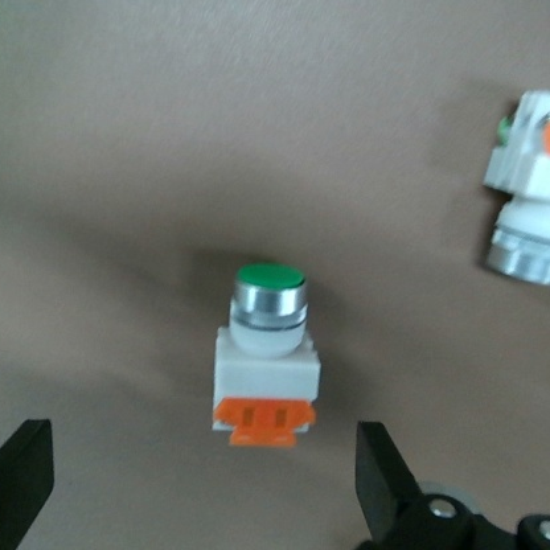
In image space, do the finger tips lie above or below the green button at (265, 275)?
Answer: The finger tips appear below the green button at (265, 275) in the photo.
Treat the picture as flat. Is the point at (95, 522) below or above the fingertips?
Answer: In the picture, the point at (95, 522) is below the fingertips.
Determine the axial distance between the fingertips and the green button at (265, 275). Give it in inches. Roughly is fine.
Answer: The green button at (265, 275): 1 in.
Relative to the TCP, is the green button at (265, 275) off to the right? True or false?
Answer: true
